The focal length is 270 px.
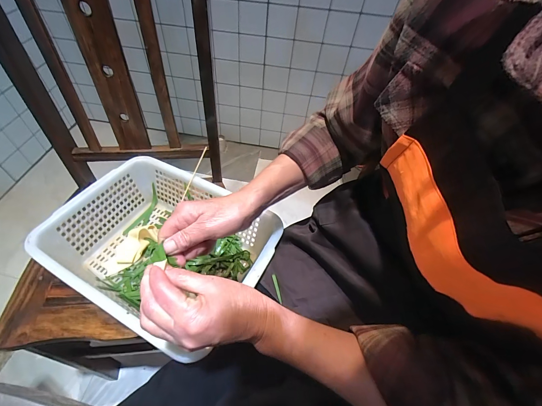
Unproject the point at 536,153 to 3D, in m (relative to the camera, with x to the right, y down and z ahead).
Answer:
(0.163, -0.031, 0.180)

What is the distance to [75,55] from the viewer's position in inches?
17.10

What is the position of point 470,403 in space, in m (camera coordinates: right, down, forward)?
(0.146, 0.149, 0.209)

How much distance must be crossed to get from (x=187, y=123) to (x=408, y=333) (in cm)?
132.1

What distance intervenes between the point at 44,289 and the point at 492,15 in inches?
26.57

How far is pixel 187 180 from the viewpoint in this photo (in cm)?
53.0

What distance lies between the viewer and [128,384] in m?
0.727

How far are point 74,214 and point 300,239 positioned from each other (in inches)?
15.77

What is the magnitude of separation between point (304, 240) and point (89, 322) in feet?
1.246

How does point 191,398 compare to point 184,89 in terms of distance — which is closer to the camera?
point 191,398

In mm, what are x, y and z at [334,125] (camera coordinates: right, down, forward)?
(83, -104, 373)

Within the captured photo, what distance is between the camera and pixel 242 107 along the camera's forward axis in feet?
4.031

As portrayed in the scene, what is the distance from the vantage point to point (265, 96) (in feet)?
3.879

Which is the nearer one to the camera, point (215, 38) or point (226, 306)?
point (226, 306)

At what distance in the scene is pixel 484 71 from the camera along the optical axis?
195mm

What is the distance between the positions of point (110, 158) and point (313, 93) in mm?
807

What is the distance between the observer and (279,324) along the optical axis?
25.8 cm

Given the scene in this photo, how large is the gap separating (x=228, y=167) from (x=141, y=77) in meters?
0.557

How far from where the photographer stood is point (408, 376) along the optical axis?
0.719 feet

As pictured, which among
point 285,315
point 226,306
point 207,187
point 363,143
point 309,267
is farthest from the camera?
point 207,187

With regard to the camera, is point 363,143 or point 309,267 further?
point 309,267

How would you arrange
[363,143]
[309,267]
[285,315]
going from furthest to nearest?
[309,267] > [363,143] > [285,315]

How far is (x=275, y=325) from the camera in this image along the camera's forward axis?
0.843ft
